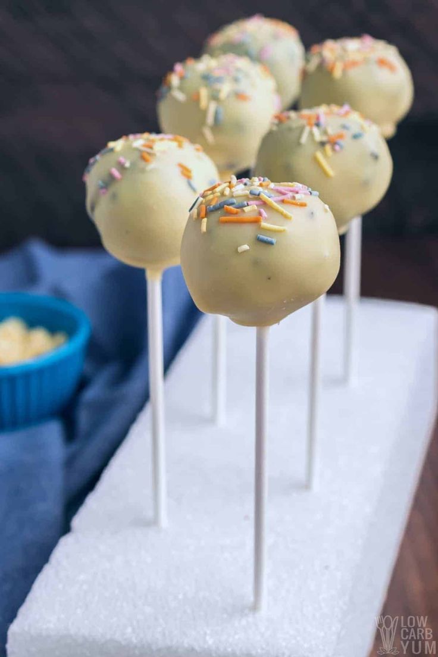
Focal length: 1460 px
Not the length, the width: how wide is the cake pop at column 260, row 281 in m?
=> A grasp on the cake pop at column 260, row 281 requires a jaw opening of about 0.035 m.
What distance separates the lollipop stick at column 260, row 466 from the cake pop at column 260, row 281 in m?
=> The Euclidean distance from the lollipop stick at column 260, row 466 to the cake pop at column 260, row 281 measures 0.061 m.
